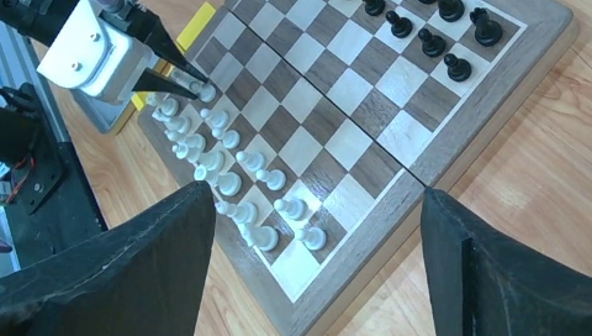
Question: Distance of pixel <259, 4> from the lens?
Answer: Approximately 477 millimetres

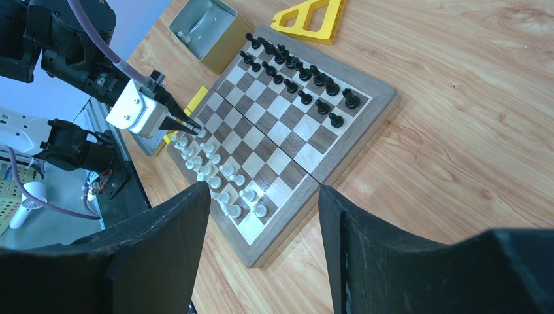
Question: Distance of pixel <284, 126> from the lens?
Answer: Approximately 395 millimetres

